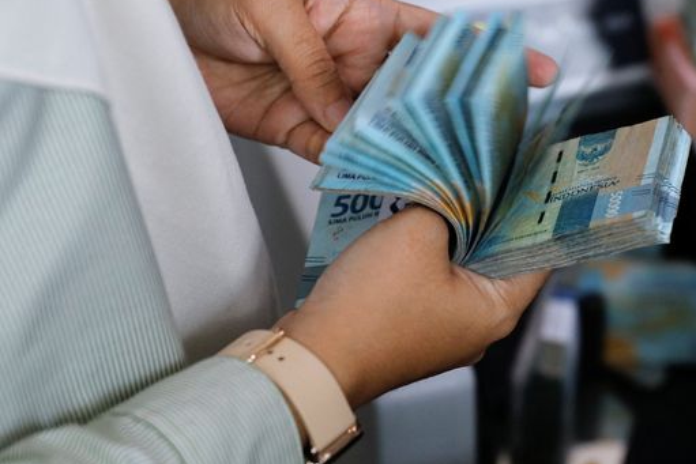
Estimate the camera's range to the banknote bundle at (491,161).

Approximately 83.6 cm.

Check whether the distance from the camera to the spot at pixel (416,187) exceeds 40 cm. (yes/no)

Yes.

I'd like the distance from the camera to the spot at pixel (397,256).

Approximately 83.0 cm.

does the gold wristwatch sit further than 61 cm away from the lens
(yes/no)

Yes.

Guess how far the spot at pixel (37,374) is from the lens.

Approximately 76.1 cm.

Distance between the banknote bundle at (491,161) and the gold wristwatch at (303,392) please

Approximately 12.5 cm.

